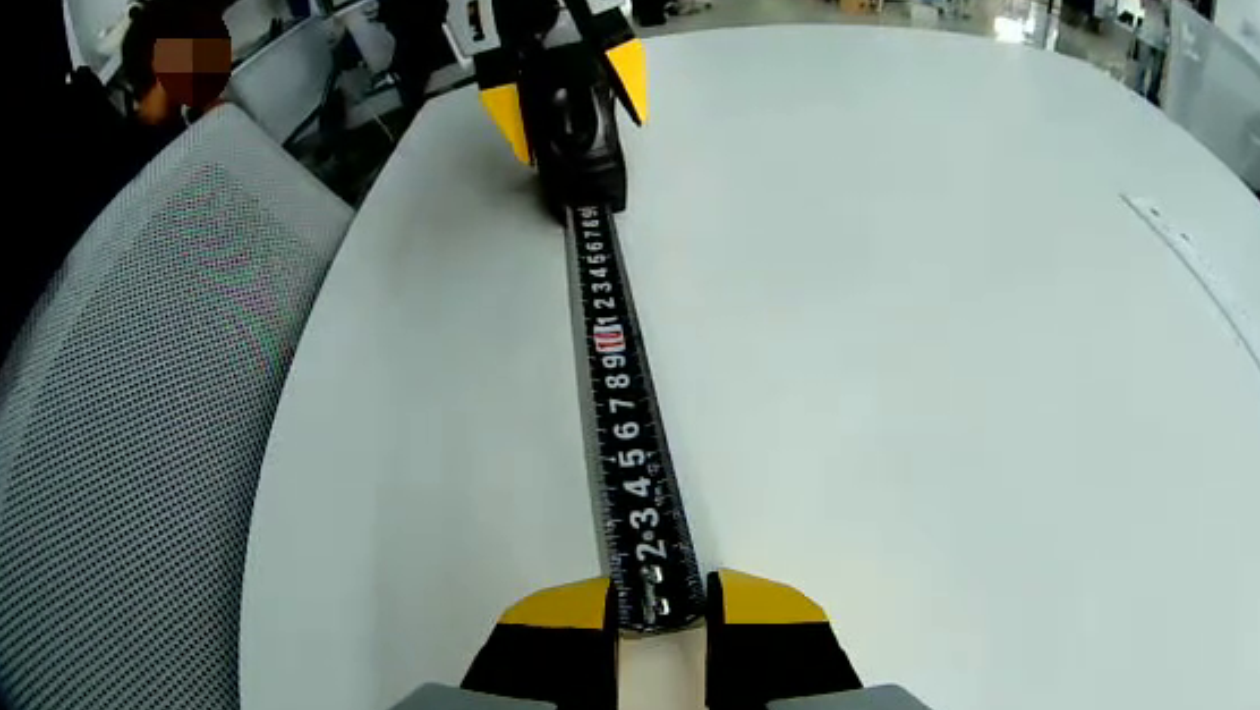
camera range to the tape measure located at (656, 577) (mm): 114
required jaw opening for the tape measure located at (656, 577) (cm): 2.3
